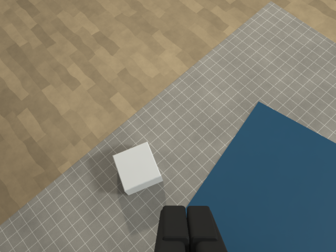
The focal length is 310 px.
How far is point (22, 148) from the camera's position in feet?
4.267

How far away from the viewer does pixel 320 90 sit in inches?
15.72

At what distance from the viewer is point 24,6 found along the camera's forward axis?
164.1 cm

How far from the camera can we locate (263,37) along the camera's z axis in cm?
44.1

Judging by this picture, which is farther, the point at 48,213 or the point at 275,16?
the point at 275,16

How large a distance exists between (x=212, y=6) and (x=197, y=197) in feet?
4.457

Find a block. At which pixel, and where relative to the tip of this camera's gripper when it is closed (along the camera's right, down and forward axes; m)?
(137, 168), offset (-0.043, 0.006, 0.220)

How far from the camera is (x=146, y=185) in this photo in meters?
0.358

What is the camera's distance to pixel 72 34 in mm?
1531

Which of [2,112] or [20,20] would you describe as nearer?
[2,112]

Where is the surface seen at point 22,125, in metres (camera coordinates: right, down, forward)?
(-0.638, -0.003, 1.347)

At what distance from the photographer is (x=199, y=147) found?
0.383 m

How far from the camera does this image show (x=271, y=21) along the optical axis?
451 mm

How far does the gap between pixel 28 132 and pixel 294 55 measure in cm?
120.1

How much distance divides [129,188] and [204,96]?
0.158 metres

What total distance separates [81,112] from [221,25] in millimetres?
773

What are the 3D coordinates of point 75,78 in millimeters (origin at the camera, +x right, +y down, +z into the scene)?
(-430, -220, 1422)

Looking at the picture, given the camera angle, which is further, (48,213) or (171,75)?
(171,75)
